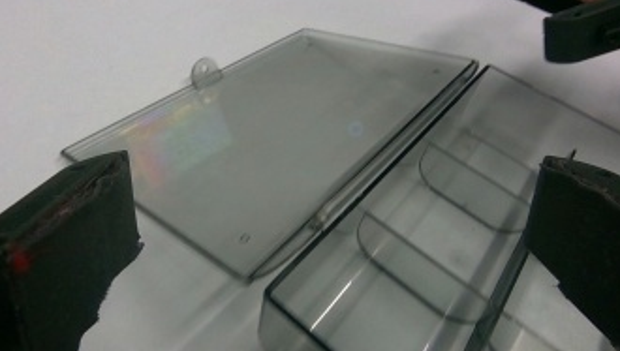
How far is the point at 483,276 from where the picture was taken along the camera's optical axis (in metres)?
0.187

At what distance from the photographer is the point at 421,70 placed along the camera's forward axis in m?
0.292

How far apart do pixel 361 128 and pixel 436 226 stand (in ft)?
0.236

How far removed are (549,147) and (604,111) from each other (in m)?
0.110

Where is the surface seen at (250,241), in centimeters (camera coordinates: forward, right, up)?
(17.9, -2.6, -2.8)

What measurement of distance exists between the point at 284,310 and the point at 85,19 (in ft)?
0.825

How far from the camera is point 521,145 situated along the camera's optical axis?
0.816 feet

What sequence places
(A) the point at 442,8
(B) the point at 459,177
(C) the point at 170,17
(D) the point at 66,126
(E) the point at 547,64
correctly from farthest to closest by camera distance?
(A) the point at 442,8, (E) the point at 547,64, (C) the point at 170,17, (B) the point at 459,177, (D) the point at 66,126

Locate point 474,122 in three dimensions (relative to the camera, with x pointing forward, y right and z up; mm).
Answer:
(260, 103, 34)

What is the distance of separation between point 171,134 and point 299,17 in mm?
157

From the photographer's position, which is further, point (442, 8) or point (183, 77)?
point (442, 8)

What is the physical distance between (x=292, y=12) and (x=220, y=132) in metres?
0.148

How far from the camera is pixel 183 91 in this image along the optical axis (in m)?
0.234

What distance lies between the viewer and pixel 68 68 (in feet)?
0.752

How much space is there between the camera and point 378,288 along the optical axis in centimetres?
17.4

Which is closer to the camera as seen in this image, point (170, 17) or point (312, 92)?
point (312, 92)

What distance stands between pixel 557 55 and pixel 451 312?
0.390ft

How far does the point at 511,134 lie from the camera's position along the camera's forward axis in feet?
0.824

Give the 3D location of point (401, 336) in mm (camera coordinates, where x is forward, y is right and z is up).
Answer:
(162, 35, -62)

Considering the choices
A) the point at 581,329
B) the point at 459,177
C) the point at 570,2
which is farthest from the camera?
the point at 570,2

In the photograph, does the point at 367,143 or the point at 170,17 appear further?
the point at 170,17

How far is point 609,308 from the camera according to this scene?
7.5 cm

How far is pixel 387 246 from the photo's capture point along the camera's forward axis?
0.615 ft
